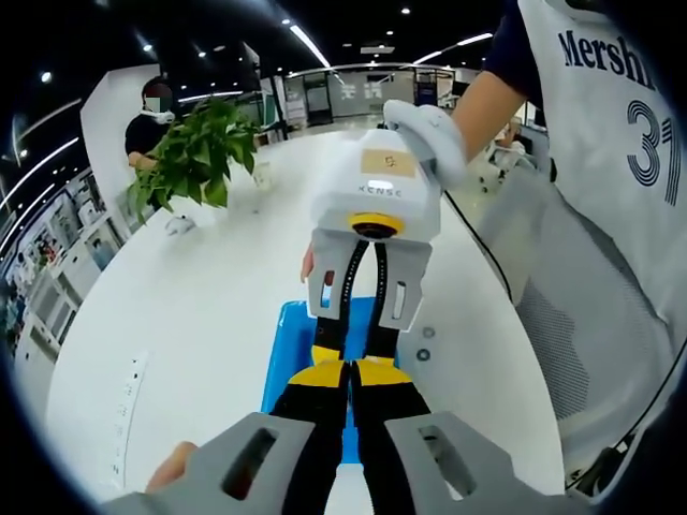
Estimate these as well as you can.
The surface at (393, 348) lies at roughly 14.8 cm from the camera.
Of the surface at (256, 311) and the surface at (287, 217), the one farther from the camera is the surface at (287, 217).
In this image, the depth of the surface at (512, 395) is roughly 16.6 cm.
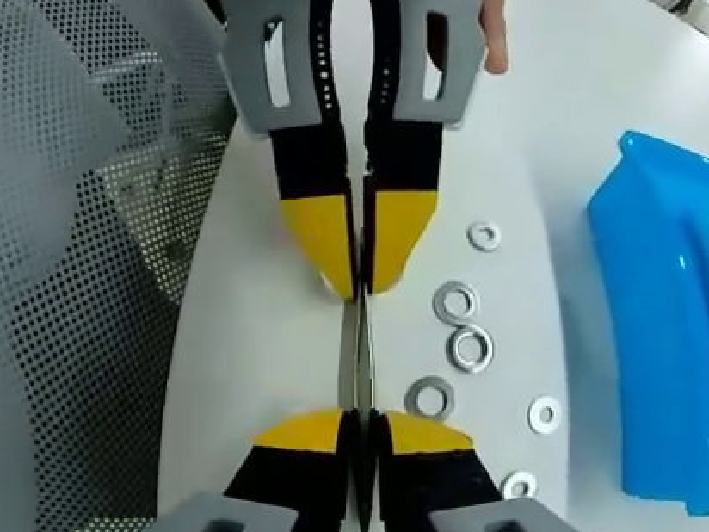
The surface at (150, 174) lies at roughly 17.9 cm from the camera.
Of the surface at (85, 262) and the surface at (627, 410), the one farther from the camera is the surface at (85, 262).
In this image, the depth of the surface at (511, 236) is roughly 16.0 cm.
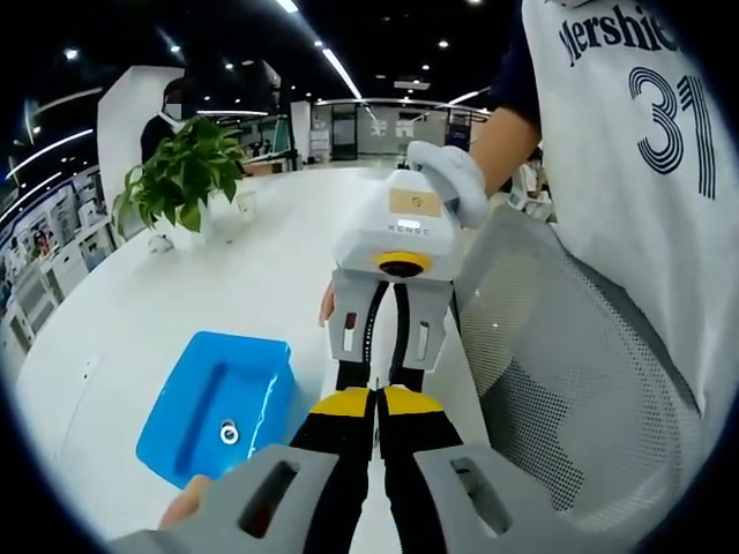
The surface at (397, 92) lies at roughly 470.5 cm from the camera.
Of the surface at (330, 215) and the surface at (353, 76), the one farther from the camera is the surface at (353, 76).
In this image, the depth of the surface at (297, 301) is roughly 35.4 cm.
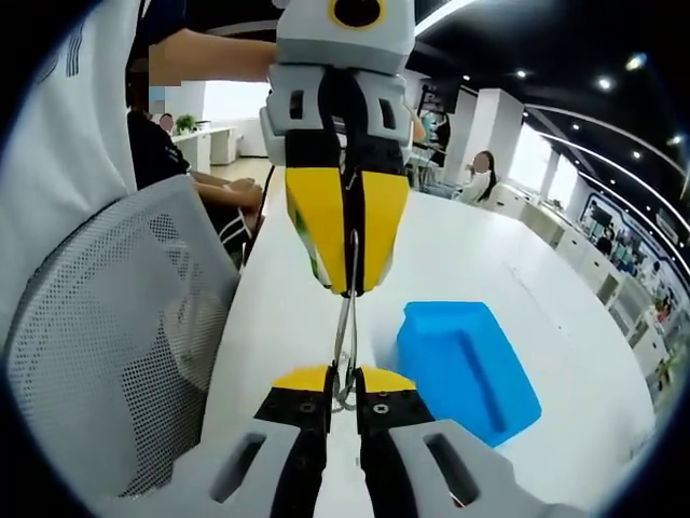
The surface at (295, 131) lies at roughly 8.3 cm from the camera.
Of the surface at (221, 226) and the surface at (458, 112), the one farther from the camera is the surface at (458, 112).
In this image, the depth of the surface at (199, 108) is roughly 310.3 cm.
